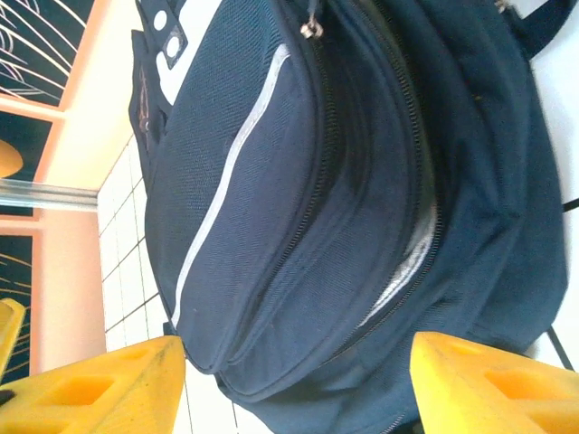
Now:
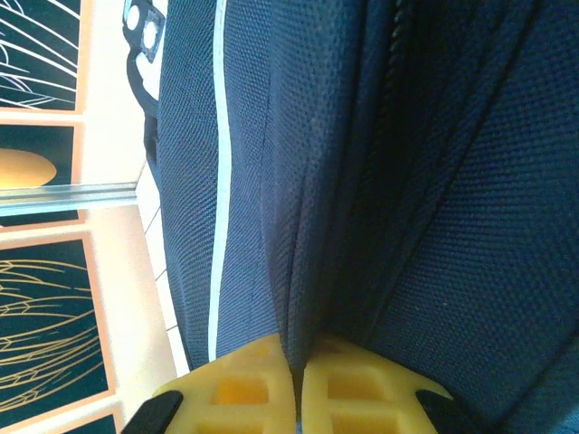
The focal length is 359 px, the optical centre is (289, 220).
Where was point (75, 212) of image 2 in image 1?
[31, 209]
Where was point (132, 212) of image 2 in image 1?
[89, 218]
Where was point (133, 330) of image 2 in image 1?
[68, 332]
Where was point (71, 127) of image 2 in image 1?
[50, 123]
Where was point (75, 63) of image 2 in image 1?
[71, 64]
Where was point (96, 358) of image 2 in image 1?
[23, 357]
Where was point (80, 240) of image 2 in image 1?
[29, 237]
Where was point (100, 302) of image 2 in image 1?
[39, 300]
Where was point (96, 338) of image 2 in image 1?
[26, 336]
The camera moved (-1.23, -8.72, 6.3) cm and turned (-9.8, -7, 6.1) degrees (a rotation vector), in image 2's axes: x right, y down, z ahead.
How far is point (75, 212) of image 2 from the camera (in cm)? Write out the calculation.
In image 1: (31, 209)
Lens distortion: small
Without the rotation = (31, 209) rotated by (9.8, 7, -6.1) degrees = (87, 174)
Parallax in y = 174 - 212 = -38 px
Pixels from centre = 174 - 220 = -46 px
Depth = (focal length × move down - pixels from centre × move ahead) / parallax = (359 × (-8.72) - (-46) × 6.3) / (-38) = (-3130.48 - (-289.8)) / (-38) = -2840.68 / (-38) = 74.8 cm
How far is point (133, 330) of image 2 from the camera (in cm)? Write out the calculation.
In image 1: (68, 332)
Lens distortion: small
Without the rotation = (68, 332) rotated by (9.8, 7, -6.1) degrees = (140, 281)
Parallax in y = 281 - 330 = -49 px
Pixels from centre = 281 - 220 = 61 px
Depth = (focal length × move down - pixels from centre × move ahead) / parallax = (359 × (-8.72) - 61 × 6.3) / (-49) = (-3130.48 - 384.3) / (-49) = -3514.78 / (-49) = 71.7 cm
